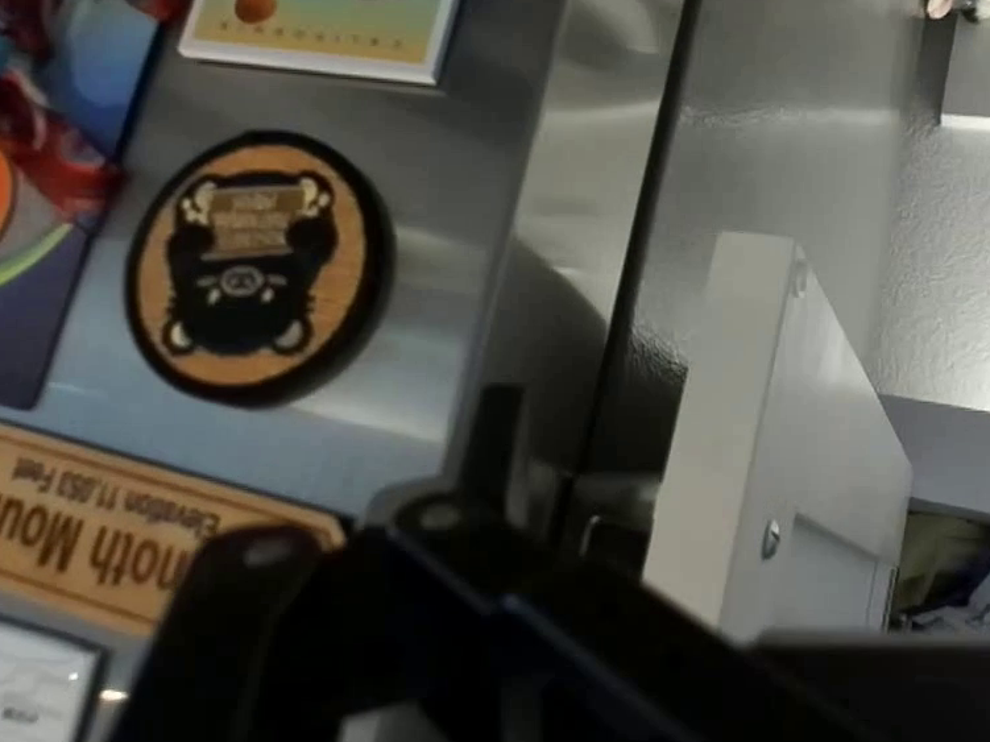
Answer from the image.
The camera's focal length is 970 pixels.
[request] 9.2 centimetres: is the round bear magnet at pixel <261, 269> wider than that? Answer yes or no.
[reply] no
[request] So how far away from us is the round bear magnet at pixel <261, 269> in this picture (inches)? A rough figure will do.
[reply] Approximately 8 inches.
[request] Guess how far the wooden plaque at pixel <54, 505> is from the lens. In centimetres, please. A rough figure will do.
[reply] Estimated at 20 centimetres.
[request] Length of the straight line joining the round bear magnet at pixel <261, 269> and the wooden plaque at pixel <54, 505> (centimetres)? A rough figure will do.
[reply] I get 6 centimetres.
